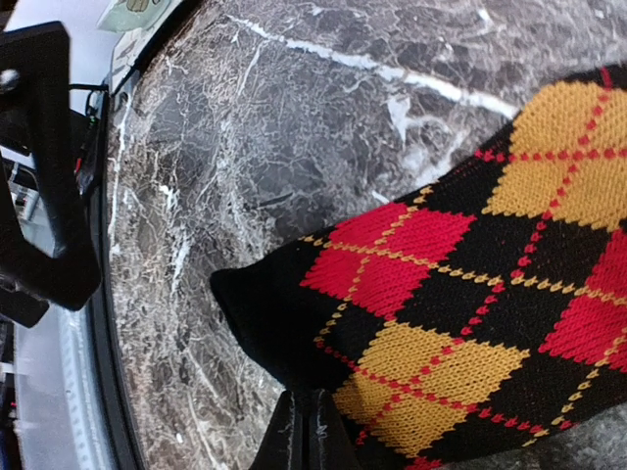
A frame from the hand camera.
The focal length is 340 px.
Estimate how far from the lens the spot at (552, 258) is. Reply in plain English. Its depth is about 0.065m.
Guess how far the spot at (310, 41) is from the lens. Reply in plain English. Around 0.150m.
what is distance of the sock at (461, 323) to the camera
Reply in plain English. Estimated at 0.075m.
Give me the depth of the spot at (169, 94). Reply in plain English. Roughly 0.237m.
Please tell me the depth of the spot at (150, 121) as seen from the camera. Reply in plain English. That's 0.244m.
